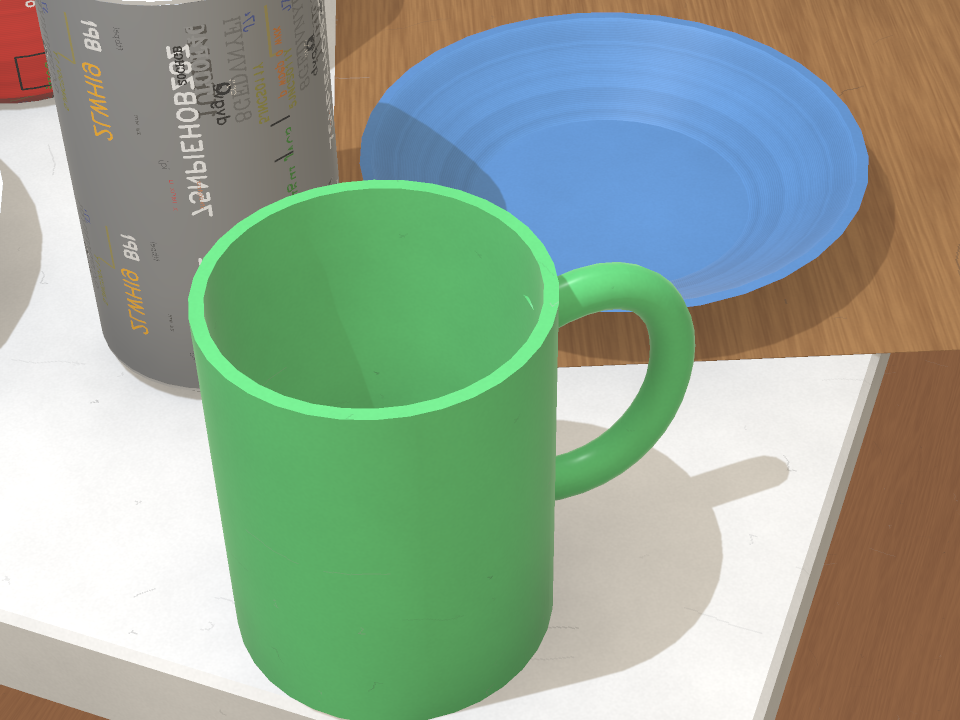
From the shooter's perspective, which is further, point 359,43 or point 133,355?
point 359,43

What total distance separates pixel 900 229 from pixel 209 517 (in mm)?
213

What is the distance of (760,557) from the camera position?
42.5 centimetres

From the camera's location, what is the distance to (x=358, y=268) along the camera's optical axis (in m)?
0.395

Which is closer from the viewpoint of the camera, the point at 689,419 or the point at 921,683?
the point at 689,419

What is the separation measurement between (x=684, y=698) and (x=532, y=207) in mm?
172

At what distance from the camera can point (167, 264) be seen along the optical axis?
43.6cm

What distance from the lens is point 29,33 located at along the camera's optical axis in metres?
0.546

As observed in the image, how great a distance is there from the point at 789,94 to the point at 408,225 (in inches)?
7.33

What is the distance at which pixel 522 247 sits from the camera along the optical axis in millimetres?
369

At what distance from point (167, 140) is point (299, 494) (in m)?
0.105

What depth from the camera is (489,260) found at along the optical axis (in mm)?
383

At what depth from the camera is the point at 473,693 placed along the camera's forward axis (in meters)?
0.392

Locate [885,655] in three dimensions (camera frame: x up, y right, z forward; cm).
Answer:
(-23.2, 31.8, 142.6)

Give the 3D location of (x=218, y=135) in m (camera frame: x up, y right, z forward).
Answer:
(0.051, -0.059, 0.412)

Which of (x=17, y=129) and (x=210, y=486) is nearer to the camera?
(x=210, y=486)

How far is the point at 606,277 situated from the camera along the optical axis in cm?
37.7
